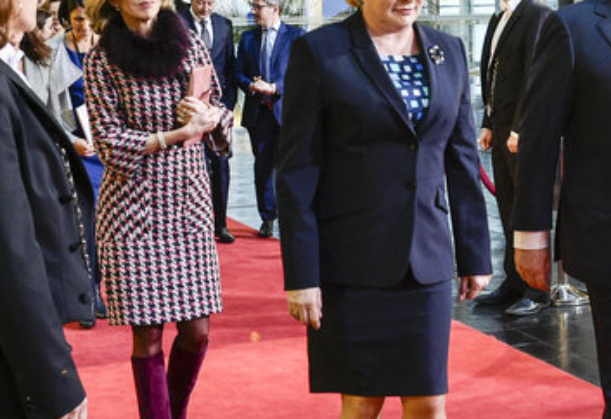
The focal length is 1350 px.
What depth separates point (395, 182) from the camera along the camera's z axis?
3574 millimetres

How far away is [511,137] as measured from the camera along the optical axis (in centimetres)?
673

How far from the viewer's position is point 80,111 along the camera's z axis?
276 inches

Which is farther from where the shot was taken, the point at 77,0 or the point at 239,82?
the point at 239,82

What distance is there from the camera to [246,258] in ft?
31.4

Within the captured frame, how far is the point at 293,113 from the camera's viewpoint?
142 inches

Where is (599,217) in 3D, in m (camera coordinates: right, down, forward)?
(0.83, 0.02, 3.75)

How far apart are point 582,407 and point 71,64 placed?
319 cm

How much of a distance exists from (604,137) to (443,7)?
913cm

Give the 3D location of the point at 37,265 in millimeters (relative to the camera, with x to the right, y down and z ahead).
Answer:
(-508, 107, 2622)

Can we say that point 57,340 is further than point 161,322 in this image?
No

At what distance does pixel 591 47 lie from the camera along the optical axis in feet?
12.3

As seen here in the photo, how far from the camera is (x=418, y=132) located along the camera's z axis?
3582 millimetres

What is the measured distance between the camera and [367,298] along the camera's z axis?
142 inches

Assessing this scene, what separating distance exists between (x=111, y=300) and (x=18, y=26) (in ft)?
6.16

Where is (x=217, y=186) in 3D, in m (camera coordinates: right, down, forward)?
(-0.62, -0.17, 9.57)

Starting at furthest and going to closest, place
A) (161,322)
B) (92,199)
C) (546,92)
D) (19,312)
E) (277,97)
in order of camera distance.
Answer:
(277,97)
(161,322)
(546,92)
(92,199)
(19,312)

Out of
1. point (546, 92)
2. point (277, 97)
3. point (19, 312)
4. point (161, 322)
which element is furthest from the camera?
point (277, 97)

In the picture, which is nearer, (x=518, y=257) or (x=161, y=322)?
(x=518, y=257)

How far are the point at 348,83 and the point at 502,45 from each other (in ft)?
11.0

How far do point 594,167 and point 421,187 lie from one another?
0.55 meters

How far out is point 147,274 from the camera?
4471 mm

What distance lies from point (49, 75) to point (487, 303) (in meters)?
2.68
